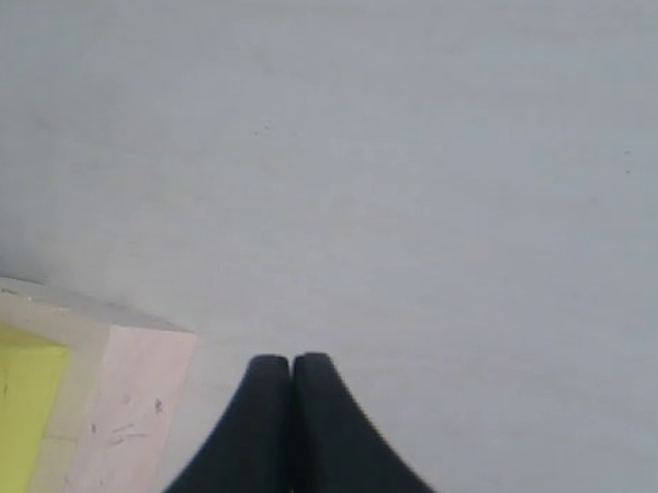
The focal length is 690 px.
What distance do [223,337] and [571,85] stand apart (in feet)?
0.58

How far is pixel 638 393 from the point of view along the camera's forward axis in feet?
0.87

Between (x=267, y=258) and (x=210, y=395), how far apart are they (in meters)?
0.06

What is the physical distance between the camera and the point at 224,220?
30.5 centimetres

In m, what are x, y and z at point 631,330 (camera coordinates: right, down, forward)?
(0.112, 0.031, 0.269)

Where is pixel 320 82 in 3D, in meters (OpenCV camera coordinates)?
(-0.004, -0.073, 0.307)

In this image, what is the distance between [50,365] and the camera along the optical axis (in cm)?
22.2

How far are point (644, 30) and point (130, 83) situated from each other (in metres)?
0.22

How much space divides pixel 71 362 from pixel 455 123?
17.7 centimetres

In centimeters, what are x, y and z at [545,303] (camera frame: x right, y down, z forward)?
(8.3, 2.2, 27.6)

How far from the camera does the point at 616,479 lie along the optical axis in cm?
26.3

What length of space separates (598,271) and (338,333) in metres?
0.10

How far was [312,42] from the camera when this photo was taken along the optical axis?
1.018 feet

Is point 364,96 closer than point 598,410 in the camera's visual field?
No

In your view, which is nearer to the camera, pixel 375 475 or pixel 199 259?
pixel 375 475

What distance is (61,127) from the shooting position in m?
0.33

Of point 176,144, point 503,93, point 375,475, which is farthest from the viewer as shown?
point 176,144

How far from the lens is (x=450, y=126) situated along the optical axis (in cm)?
29.3

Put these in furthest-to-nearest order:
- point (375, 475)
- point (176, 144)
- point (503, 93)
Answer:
1. point (176, 144)
2. point (503, 93)
3. point (375, 475)

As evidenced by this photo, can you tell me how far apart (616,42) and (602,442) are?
155 mm

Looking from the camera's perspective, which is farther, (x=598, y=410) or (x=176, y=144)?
(x=176, y=144)

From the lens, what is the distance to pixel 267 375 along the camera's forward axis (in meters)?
0.11

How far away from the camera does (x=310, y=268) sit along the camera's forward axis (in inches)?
11.60
